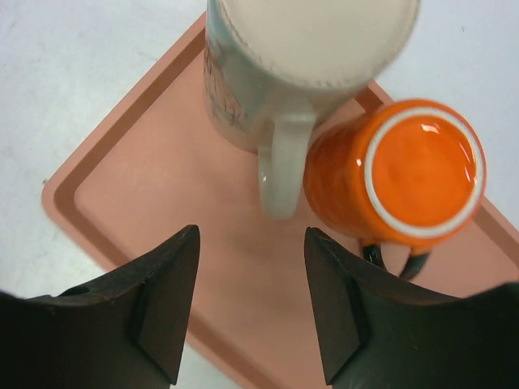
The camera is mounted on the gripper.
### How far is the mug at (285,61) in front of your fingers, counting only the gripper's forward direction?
Ignoring sideways offset, the mug at (285,61) is ahead of the fingertips along the approach axis by 1.8 cm.

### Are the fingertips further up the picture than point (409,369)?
Yes.

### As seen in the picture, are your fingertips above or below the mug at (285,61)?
In the picture, the fingertips are below the mug at (285,61).

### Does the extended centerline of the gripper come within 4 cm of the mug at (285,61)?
No

